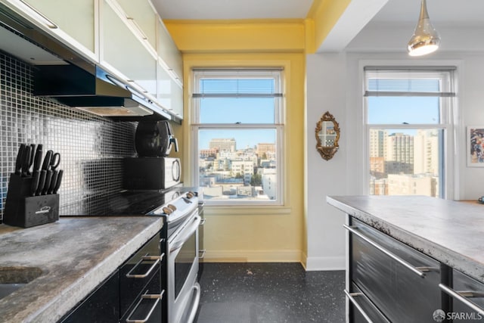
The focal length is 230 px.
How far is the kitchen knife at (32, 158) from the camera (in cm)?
97.8
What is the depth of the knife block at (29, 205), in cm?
93.7
